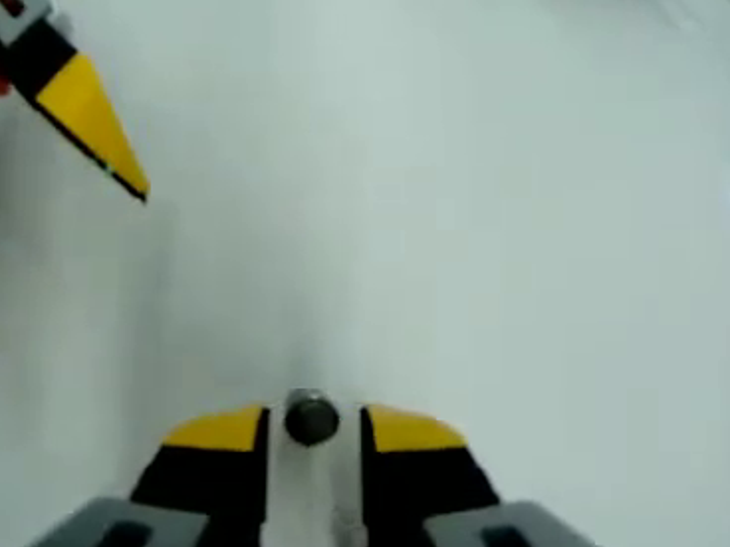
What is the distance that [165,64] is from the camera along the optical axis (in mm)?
194

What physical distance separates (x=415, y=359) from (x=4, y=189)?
8.95 inches

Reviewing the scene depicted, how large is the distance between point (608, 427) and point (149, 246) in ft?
0.805

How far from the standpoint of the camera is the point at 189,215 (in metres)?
0.176

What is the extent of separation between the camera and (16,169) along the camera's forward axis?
0.534ft

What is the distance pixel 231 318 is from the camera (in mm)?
169

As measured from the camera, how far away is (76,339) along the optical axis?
0.499ft

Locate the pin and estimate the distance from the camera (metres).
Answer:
(310, 421), 0.116 metres

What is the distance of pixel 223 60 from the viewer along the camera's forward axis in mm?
201

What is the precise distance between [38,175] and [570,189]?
11.56 inches

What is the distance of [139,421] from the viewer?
150 mm

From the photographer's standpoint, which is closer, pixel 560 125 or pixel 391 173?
pixel 391 173

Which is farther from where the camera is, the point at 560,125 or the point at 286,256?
the point at 560,125

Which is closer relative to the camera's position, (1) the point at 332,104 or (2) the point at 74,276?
(2) the point at 74,276

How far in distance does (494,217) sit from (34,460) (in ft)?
0.829

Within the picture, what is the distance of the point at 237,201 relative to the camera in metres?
0.182

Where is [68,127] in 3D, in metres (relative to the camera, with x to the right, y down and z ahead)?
(-0.083, -0.039, 0.090)

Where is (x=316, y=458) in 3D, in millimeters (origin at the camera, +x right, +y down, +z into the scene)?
(-18, 77, 161)
